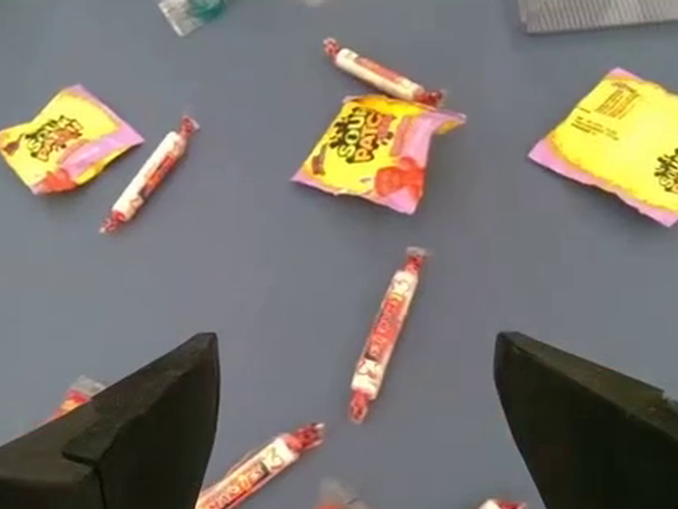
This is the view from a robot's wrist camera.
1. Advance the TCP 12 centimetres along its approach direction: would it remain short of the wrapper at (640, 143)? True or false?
True.
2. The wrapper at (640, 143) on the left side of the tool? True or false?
False.
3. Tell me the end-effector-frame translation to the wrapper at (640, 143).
15.6 centimetres to the right, 2.9 centimetres up, 17.2 centimetres forward.
